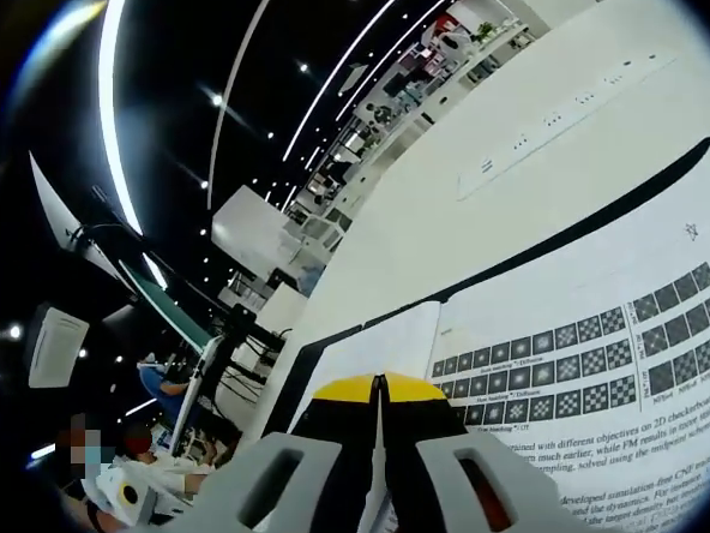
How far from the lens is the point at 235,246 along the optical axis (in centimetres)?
435.7

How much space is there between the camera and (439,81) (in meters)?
2.99

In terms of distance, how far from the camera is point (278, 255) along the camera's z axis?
4.29m

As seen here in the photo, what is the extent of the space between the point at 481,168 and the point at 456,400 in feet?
0.71

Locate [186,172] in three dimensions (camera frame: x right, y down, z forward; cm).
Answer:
(-259.0, -140.8, 304.7)

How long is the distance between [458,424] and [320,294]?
442 mm

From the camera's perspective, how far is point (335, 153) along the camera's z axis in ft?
17.53

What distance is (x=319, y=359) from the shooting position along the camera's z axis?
0.28 m

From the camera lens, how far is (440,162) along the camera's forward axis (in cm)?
35.5

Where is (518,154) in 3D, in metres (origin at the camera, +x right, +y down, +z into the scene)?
(0.138, -0.097, 0.169)

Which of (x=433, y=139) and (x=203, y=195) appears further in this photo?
(x=203, y=195)

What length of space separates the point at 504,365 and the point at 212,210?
5.27 metres

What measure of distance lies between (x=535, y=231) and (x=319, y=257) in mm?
3557

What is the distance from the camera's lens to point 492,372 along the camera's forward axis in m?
0.08

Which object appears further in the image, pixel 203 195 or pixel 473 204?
pixel 203 195

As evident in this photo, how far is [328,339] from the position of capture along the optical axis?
300 millimetres

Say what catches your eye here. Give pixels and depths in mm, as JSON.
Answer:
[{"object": "printed page", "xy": [582, 321], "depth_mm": 59}]

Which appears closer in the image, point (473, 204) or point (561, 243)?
point (561, 243)
